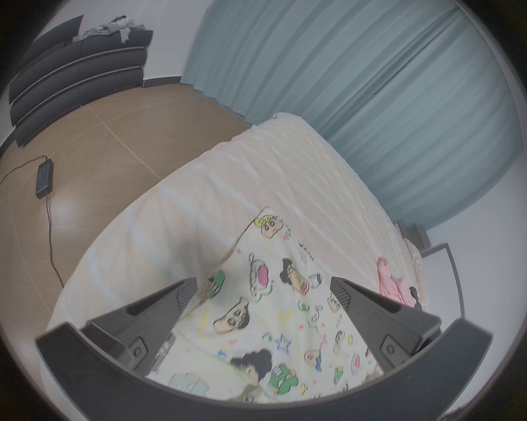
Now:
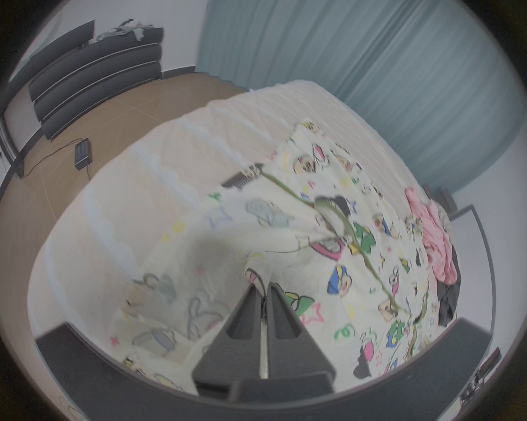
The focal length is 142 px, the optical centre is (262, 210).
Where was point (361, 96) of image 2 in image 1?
[348, 134]
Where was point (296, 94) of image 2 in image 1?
[271, 152]
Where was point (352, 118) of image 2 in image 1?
[335, 171]
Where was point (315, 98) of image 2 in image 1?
[295, 150]
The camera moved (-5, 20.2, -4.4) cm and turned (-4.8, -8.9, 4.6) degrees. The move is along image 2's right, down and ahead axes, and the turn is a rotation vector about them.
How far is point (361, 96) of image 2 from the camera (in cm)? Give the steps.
Same point in image 1: (348, 134)
Lens distortion: too large to triangulate
Depth ≈ 82.5 cm
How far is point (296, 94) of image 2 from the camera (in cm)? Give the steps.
Same point in image 1: (271, 152)
Lens distortion: too large to triangulate
Depth ≈ 39.0 cm
